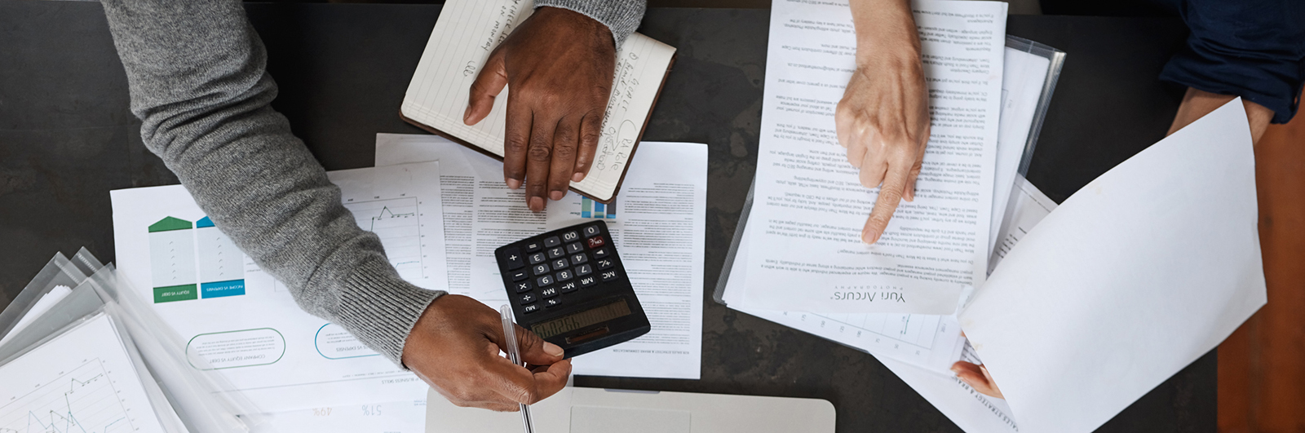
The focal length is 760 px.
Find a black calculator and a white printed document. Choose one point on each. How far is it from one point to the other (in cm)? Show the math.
Black calculator: at (572, 289), depth ~ 64.9 cm
White printed document: at (263, 304), depth ~ 67.0 cm
Offset in the image plane ~ 27.6 cm
Depth offset = 67.0 - 64.9 = 2.1 cm
Distance = sqrt(offset in the image plane**2 + depth offset**2) = sqrt(27.6**2 + 2.1**2) = 27.7 cm
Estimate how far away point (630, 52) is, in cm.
68.8
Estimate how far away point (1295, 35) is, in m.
0.65
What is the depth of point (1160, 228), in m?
0.59
